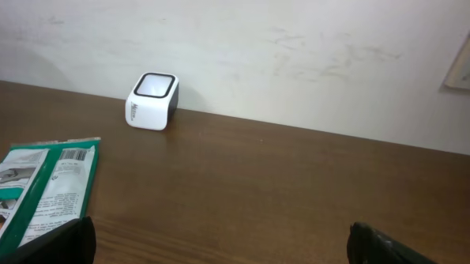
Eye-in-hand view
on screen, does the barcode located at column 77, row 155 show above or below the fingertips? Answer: Above.
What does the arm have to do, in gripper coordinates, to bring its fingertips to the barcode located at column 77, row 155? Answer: 8.6 inches to the left, 4.6 inches down, 11.2 inches forward.
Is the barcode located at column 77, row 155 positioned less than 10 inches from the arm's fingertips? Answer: No.
